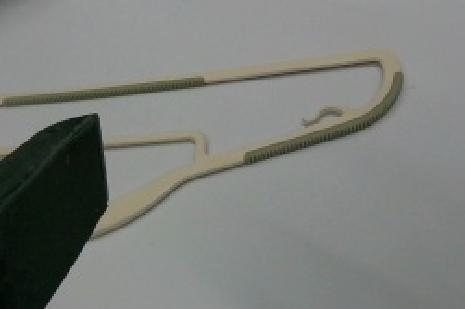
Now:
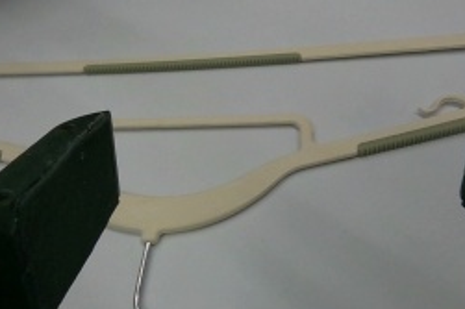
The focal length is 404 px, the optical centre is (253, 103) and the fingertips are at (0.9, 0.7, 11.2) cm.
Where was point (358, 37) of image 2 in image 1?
[257, 61]
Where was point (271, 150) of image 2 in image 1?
[167, 163]
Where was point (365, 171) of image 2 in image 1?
[254, 175]
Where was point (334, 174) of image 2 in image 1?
[224, 181]
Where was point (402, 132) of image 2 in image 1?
[285, 139]
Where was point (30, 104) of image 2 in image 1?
out of view
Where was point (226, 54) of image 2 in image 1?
[138, 81]
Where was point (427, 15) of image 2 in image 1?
[318, 39]
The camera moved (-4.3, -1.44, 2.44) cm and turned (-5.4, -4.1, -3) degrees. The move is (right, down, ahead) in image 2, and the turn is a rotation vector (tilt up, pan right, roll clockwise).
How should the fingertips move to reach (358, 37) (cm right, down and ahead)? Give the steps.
In image 1: (257, 61)
Lens distortion: small
With the camera's turn undone = (257, 61) rotated by (5.4, 4.1, 3) degrees = (290, 23)
Parallax in x = 290 - 358 = -68 px
Pixels from centre = 290 - 253 = 37 px
Depth = (focal length * move right - pixels from centre * move ahead) / parallax = (404 * (-4.3) - 37 * 2.44) / (-68) = (-1737.2 - 90.28) / (-68) = -1827.48 / (-68) = 26.9 cm
Right of the camera = (x - centre x) * depth / focal length = (358 - 253) * 26.9 / 404 = 7.0 cm
Down from the camera = (y - centre y) * depth / focal length = (37 - 103) * 26.9 / 404 = -4.4 cm
From the fingertips = (right, down, depth) - fingertips = (7.0, -4.4, 26.9) - (0.9, 0.7, 11.2) = (6.1, -5.1, 15.7) cm
Between the fingers? no
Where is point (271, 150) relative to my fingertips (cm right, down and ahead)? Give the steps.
In image 1: (167, 163)
Lens distortion: small
With the camera's turn undone = (167, 163) rotated by (5.4, 4.1, 3) degrees = (195, 120)
Parallax in x = 195 - 271 = -76 px
Pixels from centre = 195 - 253 = -58 px
Depth = (focal length * move right - pixels from centre * move ahead) / parallax = (404 * (-4.3) - (-58) * 2.44) / (-76) = (-1737.2 - (-141.52)) / (-76) = -1595.68 / (-76) = 21.0 cm
Right of the camera = (x - centre x) * depth / focal length = (271 - 253) * 21.0 / 404 = 0.9 cm
Down from the camera = (y - centre y) * depth / focal length = (150 - 103) * 21.0 / 404 = 2.4 cm
From the fingertips = (right, down, depth) - fingertips = (0.9, 2.4, 21.0) - (0.9, 0.7, 11.2) = (0.0, 1.7, 9.8) cm
Between the fingers? no
